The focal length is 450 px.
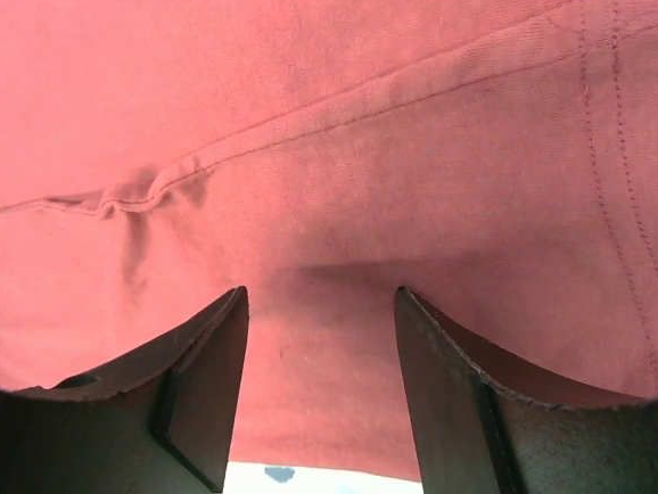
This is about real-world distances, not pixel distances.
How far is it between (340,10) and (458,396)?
0.107m

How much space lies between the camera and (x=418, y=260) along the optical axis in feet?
0.466

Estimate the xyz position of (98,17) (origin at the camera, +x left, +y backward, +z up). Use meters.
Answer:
(0.086, -0.164, 0.086)

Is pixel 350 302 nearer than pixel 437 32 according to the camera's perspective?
No

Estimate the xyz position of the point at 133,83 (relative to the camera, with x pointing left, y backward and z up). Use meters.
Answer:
(0.074, -0.168, 0.062)

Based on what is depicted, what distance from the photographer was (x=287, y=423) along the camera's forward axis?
7.73 inches

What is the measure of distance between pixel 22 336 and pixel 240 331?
0.710 feet

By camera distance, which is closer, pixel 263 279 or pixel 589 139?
pixel 589 139

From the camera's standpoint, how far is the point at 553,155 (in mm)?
116

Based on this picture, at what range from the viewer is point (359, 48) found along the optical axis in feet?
0.420

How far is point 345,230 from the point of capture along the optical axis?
0.488 feet

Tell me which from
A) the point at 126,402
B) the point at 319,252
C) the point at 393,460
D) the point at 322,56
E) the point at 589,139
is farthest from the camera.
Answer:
the point at 393,460

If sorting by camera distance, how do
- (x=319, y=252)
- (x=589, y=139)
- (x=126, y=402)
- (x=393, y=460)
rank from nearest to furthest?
(x=126, y=402)
(x=589, y=139)
(x=319, y=252)
(x=393, y=460)

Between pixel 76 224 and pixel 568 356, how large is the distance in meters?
0.208

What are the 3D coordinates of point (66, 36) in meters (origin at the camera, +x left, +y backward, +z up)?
(0.104, -0.174, 0.083)

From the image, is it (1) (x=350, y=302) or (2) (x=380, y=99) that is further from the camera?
(1) (x=350, y=302)

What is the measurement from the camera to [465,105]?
0.121m

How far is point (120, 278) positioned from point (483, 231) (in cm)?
16.1

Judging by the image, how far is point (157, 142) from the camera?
6.80 inches

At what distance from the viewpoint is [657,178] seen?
10.8 cm

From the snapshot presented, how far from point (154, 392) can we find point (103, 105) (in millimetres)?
149

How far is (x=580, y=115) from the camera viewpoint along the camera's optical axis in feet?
0.364
